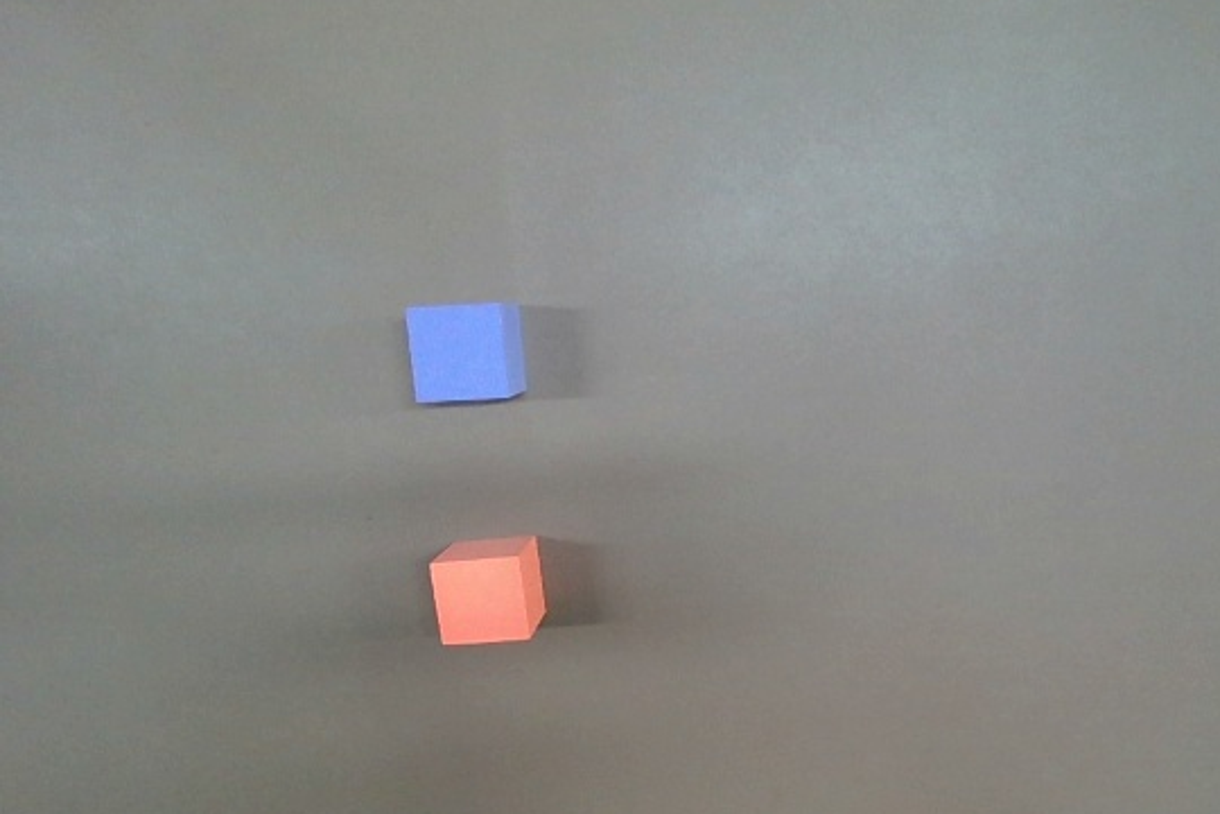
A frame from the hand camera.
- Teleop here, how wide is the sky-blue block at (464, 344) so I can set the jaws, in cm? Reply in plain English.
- The real width of the sky-blue block at (464, 344) is roughly 7 cm.
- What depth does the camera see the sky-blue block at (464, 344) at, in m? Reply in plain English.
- The sky-blue block at (464, 344) is at a depth of 0.55 m.
